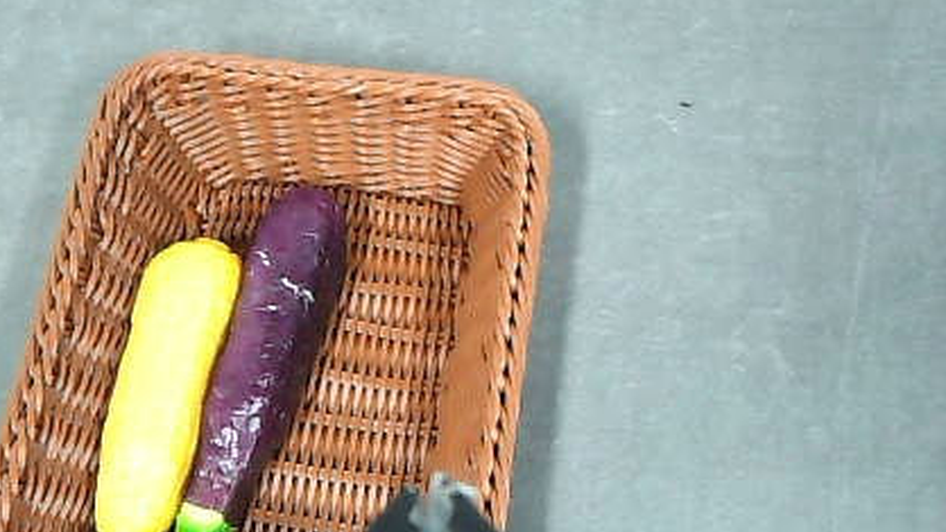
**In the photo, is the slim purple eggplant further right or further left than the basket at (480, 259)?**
left

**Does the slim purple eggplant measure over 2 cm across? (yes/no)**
yes

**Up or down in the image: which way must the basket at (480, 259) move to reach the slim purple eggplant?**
down

